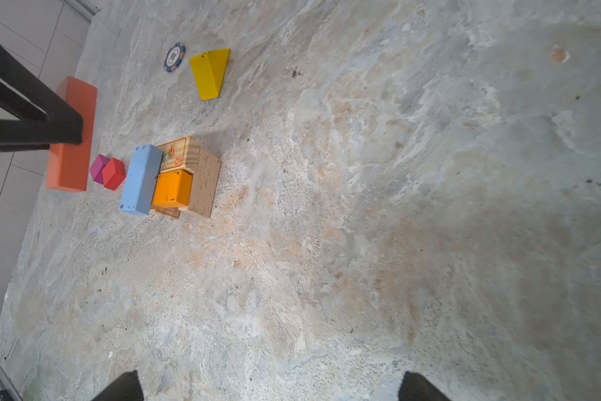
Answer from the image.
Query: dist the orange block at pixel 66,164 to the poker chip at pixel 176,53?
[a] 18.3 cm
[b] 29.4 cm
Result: b
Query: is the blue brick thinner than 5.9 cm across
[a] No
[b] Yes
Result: b
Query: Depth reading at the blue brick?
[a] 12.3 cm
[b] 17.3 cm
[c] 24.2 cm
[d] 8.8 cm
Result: c
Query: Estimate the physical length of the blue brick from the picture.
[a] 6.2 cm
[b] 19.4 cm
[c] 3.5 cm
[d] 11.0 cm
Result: a
